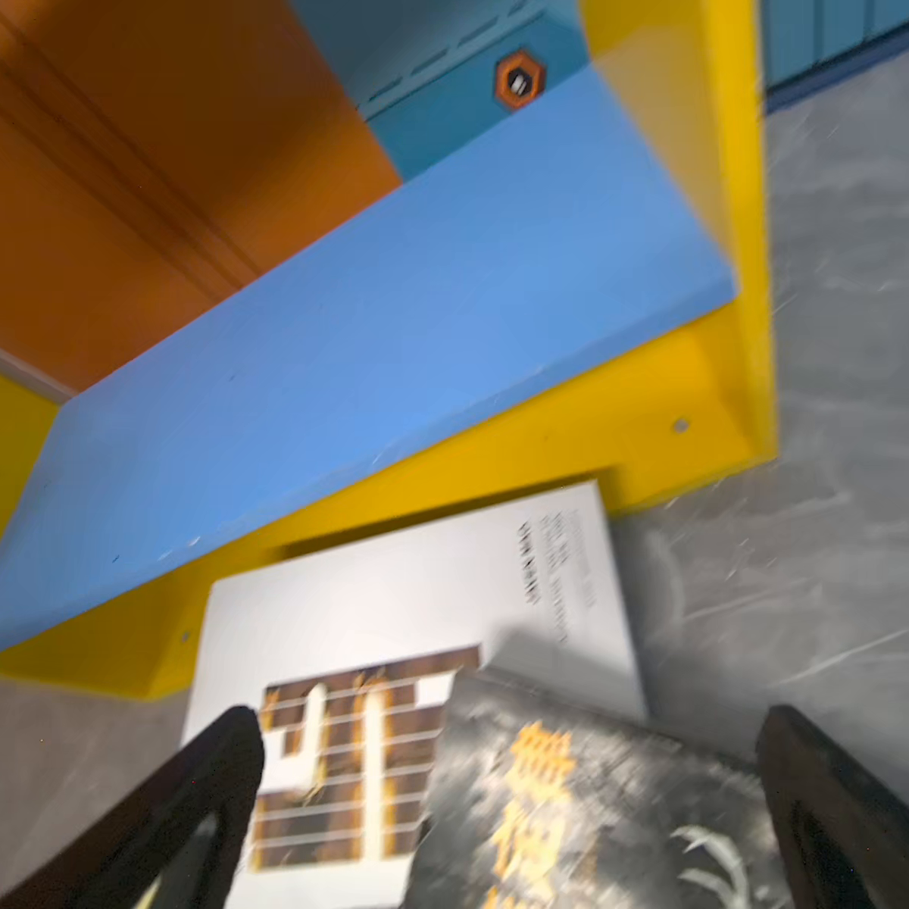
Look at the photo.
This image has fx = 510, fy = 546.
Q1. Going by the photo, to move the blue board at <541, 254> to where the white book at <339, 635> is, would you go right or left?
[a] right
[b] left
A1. b

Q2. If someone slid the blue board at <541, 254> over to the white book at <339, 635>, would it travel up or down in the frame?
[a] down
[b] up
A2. a

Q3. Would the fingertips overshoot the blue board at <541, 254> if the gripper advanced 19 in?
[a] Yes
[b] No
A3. a

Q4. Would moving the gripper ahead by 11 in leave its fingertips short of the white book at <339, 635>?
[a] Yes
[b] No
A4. b

